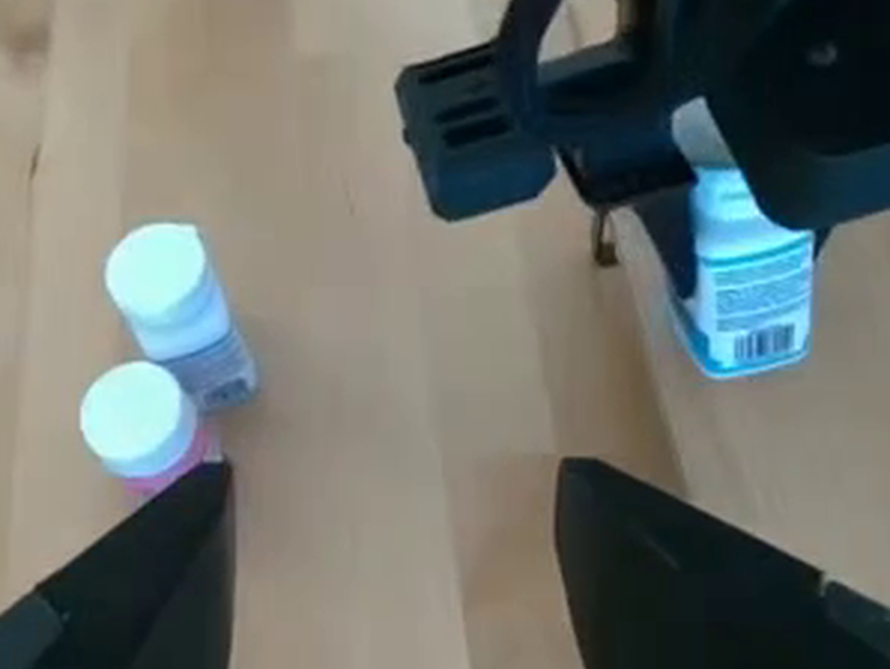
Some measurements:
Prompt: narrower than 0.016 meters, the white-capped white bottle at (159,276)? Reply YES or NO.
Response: NO.

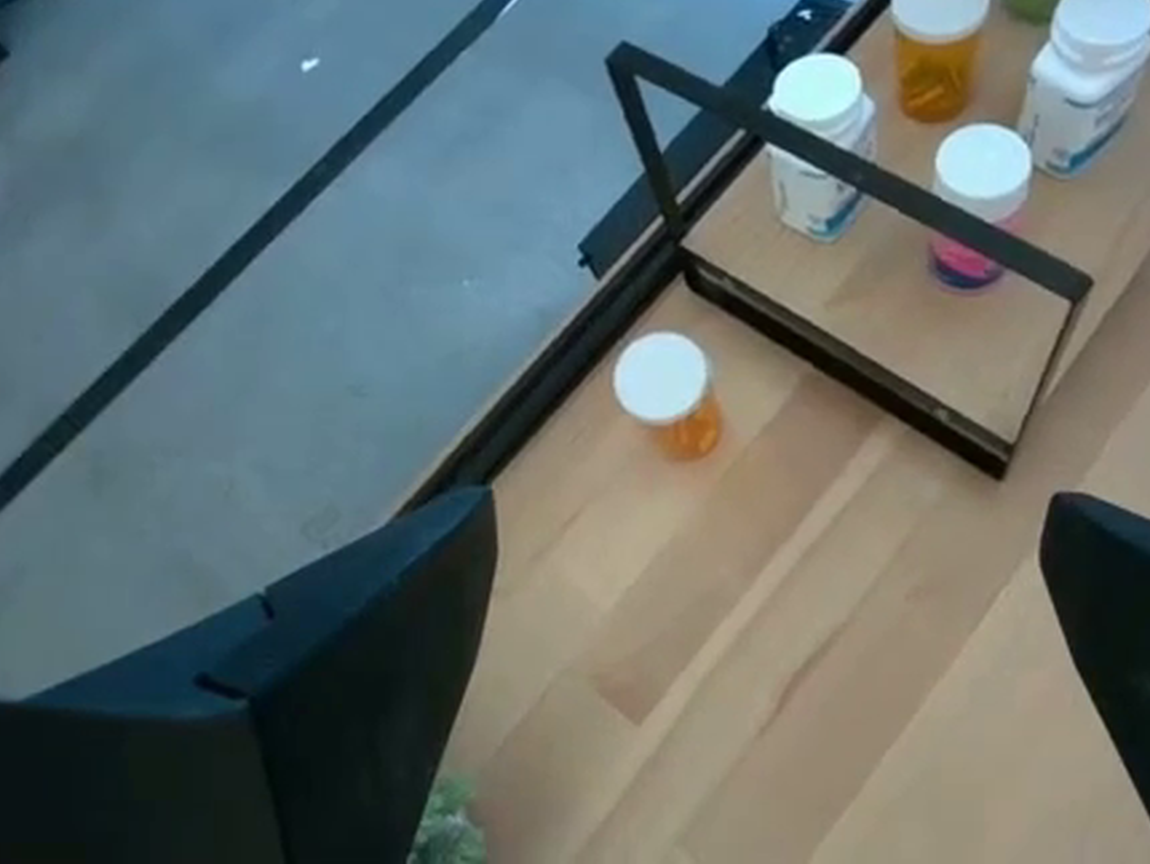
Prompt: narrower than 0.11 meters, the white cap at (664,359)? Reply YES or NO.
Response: YES.

